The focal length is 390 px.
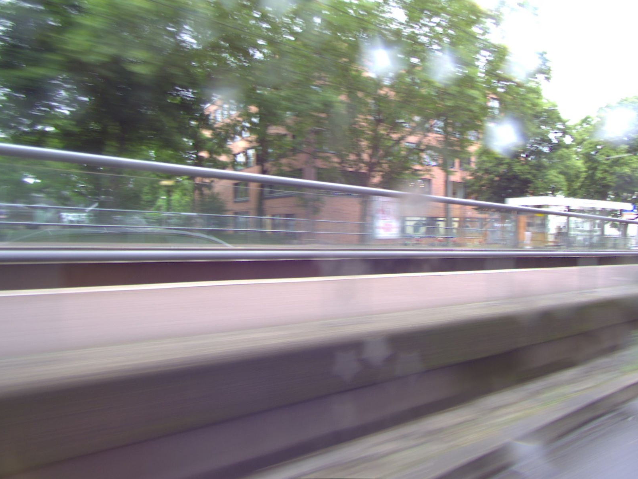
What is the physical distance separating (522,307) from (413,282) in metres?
1.69

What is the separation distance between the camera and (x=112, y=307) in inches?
130

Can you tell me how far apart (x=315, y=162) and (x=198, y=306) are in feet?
98.6

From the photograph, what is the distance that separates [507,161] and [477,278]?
28.0 meters

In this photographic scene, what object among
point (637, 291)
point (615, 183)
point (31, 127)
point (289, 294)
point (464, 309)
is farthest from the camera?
point (615, 183)

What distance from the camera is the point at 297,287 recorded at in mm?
4516

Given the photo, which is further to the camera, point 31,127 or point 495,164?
point 495,164

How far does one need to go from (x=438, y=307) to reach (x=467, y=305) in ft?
1.07

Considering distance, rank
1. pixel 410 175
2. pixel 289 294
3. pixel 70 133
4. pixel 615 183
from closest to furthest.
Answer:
pixel 289 294 < pixel 70 133 < pixel 410 175 < pixel 615 183

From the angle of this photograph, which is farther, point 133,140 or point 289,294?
point 133,140

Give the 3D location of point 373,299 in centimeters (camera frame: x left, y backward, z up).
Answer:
(-55, -393, -59)

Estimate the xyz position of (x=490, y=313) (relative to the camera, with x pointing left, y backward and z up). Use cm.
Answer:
(-153, -340, -63)

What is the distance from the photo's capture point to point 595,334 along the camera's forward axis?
4520 millimetres

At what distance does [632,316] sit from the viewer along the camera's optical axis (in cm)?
490

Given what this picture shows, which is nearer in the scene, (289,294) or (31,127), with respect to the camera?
(289,294)

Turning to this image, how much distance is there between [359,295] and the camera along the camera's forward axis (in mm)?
4170

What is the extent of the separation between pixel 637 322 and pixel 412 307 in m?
3.92

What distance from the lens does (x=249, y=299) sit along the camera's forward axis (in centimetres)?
377

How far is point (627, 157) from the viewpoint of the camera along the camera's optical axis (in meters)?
36.1

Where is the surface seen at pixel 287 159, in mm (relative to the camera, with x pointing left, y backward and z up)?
(2225, -28712, 5609)

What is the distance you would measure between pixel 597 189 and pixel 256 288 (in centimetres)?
4655

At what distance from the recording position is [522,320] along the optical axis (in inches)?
136

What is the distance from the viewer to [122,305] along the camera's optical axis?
11.0 feet
